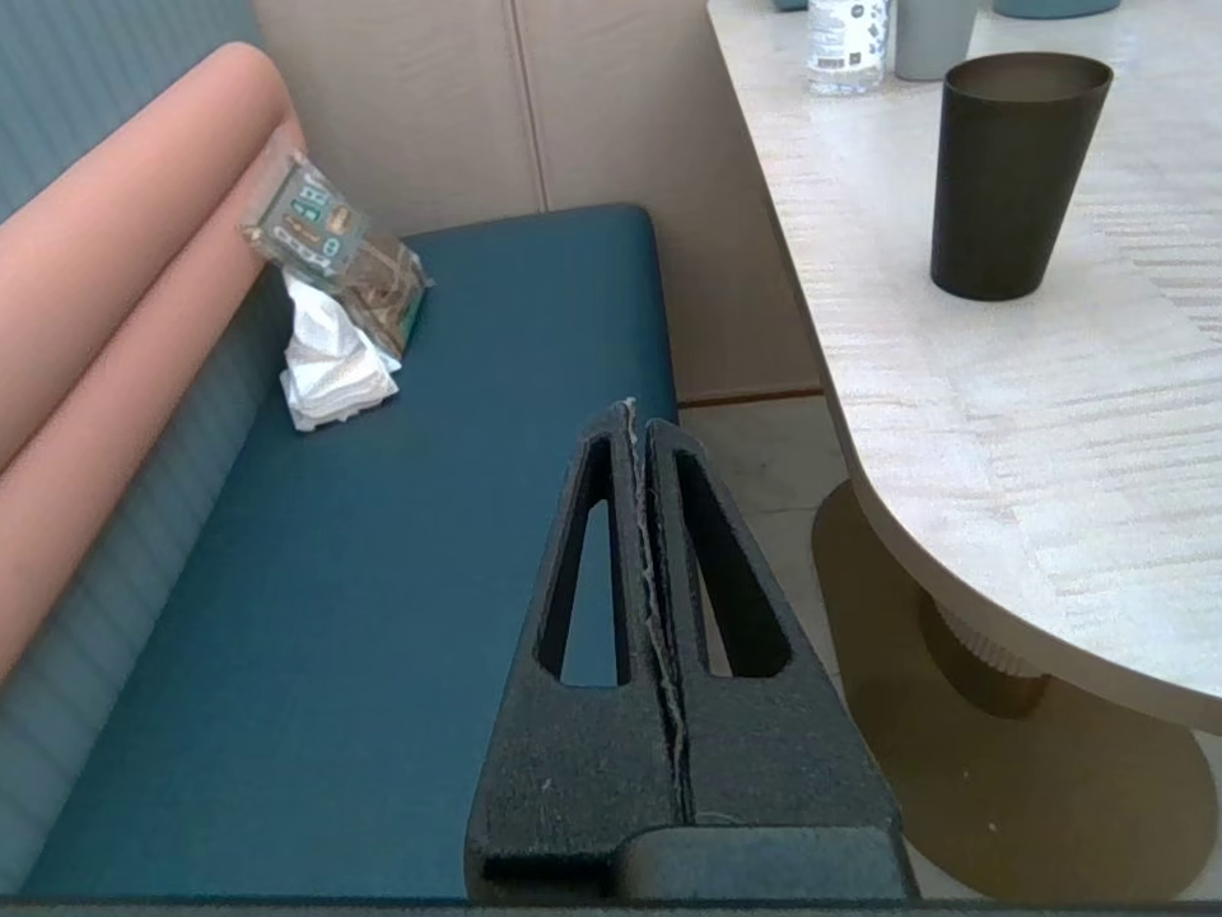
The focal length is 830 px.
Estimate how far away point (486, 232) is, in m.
1.349
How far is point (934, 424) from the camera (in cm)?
39.6
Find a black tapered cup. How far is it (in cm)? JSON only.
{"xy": [1021, 106], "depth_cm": 39.4}
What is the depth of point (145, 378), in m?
0.754
